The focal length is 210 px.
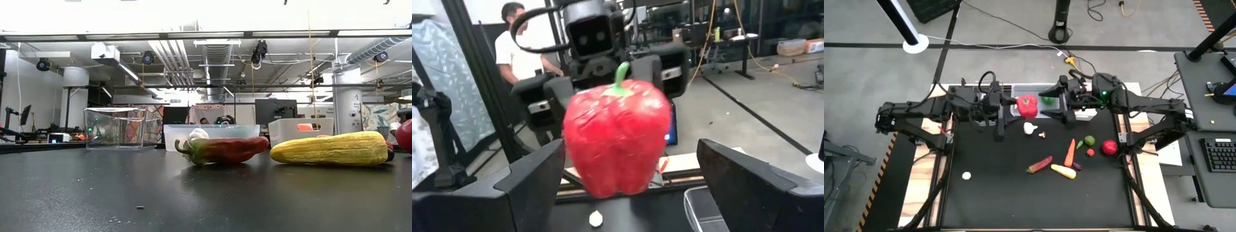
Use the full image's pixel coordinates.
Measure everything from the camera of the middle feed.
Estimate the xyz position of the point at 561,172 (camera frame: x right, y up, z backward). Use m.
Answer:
(-0.026, -0.027, -0.100)

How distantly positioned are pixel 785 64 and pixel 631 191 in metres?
5.754

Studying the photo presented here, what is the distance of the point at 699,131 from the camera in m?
2.641

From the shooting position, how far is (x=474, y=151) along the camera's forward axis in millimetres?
2937

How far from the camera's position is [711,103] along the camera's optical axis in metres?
3.357

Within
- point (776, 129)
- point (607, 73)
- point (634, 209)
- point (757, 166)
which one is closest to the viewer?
point (757, 166)

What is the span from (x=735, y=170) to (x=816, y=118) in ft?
10.756

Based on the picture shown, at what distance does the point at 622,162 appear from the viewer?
0.115 metres

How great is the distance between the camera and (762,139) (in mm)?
2240

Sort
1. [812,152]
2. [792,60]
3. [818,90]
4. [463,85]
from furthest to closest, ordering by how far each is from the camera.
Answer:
[792,60]
[818,90]
[463,85]
[812,152]

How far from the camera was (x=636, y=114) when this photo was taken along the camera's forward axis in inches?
4.12

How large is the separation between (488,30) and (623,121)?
398.5 cm

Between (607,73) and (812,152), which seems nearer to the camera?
(607,73)

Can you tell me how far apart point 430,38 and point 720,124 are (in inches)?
142.59

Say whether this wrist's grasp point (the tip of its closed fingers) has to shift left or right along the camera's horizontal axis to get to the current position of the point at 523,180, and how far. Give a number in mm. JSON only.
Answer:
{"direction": "left", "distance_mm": 40}

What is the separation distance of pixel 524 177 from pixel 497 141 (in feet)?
12.930

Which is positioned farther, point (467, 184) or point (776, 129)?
point (776, 129)

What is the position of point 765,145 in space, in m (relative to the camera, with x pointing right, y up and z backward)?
(1.532, -0.304, -2.138)

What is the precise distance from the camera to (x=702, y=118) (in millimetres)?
2943

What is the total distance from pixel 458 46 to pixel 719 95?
4.011 m

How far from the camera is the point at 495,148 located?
328.4cm

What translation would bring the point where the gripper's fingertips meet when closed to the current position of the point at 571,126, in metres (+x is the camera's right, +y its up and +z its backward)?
(-0.035, 0.013, -0.003)

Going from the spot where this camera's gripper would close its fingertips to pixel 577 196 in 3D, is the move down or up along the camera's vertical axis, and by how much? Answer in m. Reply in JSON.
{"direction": "down", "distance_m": 0.247}

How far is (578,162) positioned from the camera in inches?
4.58

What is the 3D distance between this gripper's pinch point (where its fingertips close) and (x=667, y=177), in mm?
649

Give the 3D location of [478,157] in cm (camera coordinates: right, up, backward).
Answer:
(-203.0, -61.1, -303.8)

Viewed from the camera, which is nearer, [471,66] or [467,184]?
[471,66]
